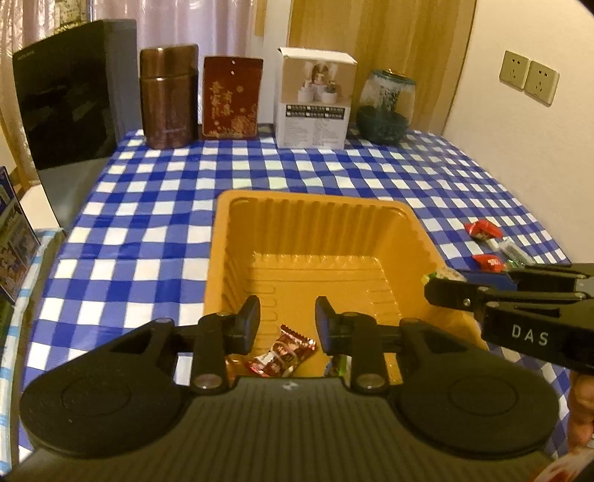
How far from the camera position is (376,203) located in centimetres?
29.8

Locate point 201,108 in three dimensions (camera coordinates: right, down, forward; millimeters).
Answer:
(-167, -240, 470)

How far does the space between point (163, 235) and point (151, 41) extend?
1276 millimetres

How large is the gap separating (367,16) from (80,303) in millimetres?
723

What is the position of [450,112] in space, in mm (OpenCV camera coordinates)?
(487, -365, 670)

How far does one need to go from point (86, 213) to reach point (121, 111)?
46.4 cm

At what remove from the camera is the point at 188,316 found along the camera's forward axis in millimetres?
233

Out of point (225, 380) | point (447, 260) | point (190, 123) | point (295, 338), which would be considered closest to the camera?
point (225, 380)

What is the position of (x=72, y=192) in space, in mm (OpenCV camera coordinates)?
(-650, -125, 638)

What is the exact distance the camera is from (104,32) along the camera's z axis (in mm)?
396

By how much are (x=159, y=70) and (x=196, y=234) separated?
31.0 centimetres

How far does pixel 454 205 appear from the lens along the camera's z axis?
0.429 m

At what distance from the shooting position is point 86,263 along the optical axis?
0.253 metres

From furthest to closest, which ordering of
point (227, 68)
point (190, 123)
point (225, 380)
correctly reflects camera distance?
point (190, 123), point (227, 68), point (225, 380)

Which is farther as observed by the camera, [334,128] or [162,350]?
[334,128]

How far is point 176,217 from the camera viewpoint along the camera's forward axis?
33.0cm

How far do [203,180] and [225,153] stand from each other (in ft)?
0.308

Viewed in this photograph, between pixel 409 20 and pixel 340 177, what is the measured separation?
0.469 meters

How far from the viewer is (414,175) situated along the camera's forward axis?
0.491 meters

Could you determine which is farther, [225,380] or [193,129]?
[193,129]

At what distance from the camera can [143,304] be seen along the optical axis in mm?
233

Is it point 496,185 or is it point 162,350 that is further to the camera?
point 496,185

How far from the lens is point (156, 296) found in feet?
0.796
